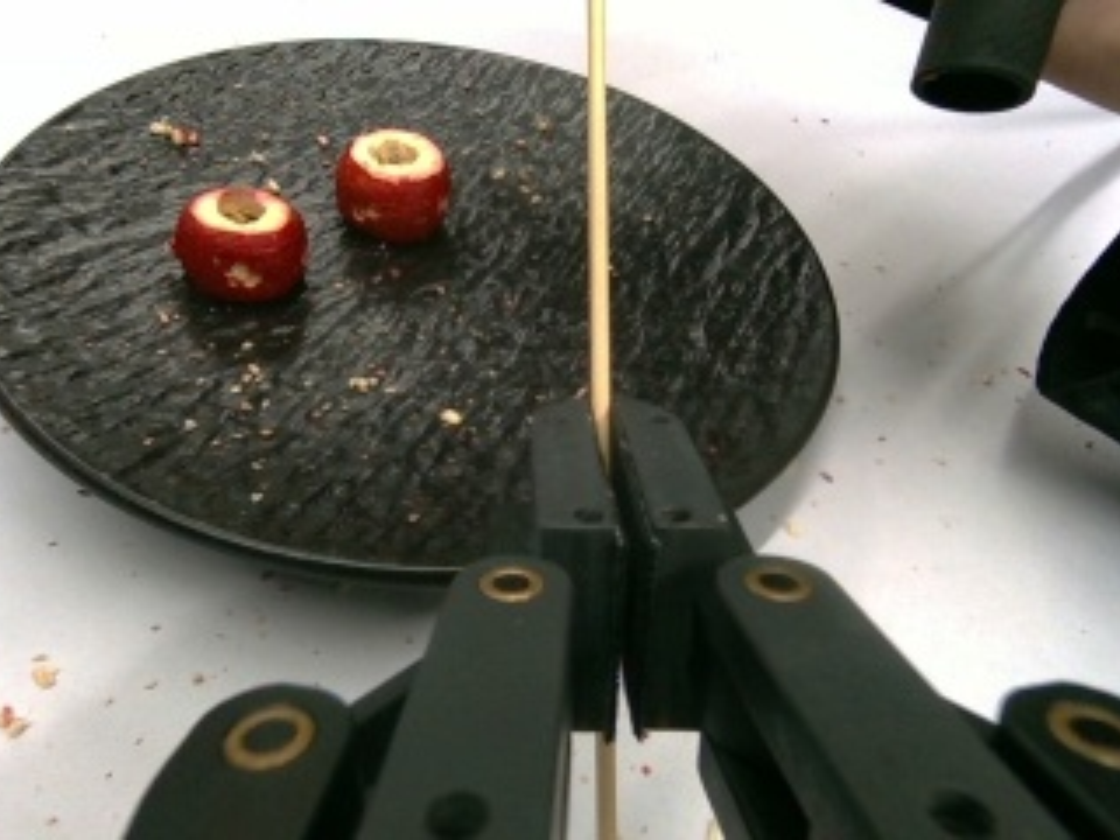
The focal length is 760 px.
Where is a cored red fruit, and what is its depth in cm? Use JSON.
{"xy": [239, 239], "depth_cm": 16.9}
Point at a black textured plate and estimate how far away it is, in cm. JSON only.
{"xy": [239, 418], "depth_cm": 15.0}
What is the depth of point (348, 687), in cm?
13.2
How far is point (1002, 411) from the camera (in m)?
0.212
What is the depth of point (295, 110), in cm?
23.4
